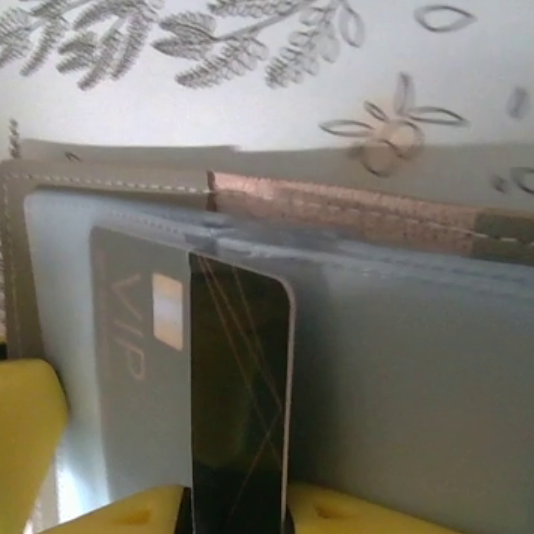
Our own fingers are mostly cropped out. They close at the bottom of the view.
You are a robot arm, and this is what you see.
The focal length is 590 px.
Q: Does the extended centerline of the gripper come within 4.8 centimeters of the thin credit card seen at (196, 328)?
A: Yes.
